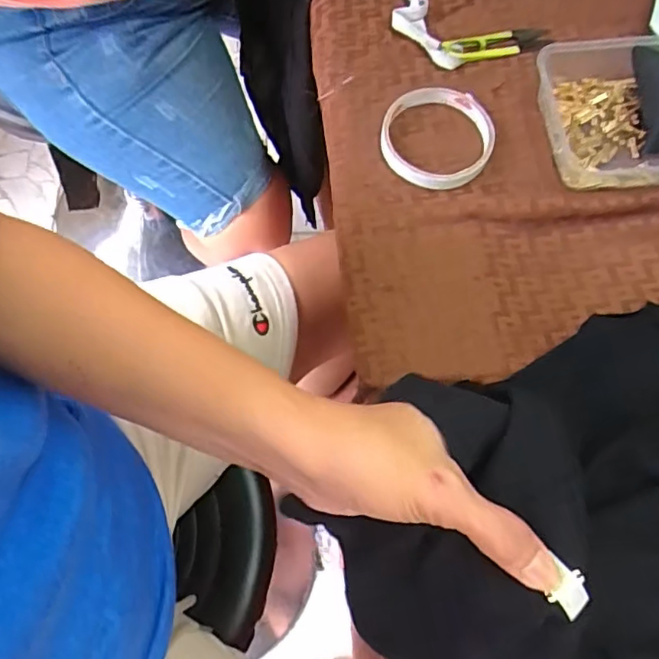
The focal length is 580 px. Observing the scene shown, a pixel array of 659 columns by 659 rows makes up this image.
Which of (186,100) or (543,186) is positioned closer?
(543,186)

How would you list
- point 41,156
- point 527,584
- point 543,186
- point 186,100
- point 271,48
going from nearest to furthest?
point 527,584 → point 543,186 → point 186,100 → point 271,48 → point 41,156

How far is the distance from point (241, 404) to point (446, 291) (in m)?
0.195

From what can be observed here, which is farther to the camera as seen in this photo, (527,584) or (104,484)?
(104,484)

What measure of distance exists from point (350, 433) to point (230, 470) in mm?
316

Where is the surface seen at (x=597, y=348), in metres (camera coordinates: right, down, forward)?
(0.177, 0.013, 0.380)

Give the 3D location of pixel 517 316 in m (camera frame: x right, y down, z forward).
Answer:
(0.132, -0.009, 0.403)

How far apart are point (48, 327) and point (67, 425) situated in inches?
3.58

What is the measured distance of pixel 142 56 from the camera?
60.9cm

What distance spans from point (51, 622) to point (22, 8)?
0.579 metres

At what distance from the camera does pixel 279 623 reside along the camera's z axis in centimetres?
96.3

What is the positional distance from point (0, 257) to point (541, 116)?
395mm

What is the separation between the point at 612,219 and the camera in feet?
1.435

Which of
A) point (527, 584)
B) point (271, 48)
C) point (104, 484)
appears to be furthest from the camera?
point (271, 48)

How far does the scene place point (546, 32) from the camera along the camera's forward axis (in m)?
0.482

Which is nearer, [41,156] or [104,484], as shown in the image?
[104,484]

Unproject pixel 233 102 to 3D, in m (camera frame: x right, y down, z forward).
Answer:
(-0.112, -0.263, 0.669)

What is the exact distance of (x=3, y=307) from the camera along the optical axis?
287 mm

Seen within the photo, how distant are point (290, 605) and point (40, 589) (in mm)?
803

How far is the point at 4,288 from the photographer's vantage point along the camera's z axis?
29.4cm

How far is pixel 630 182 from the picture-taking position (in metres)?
0.431

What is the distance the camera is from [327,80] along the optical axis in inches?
18.45

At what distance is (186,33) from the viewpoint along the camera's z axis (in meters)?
0.630
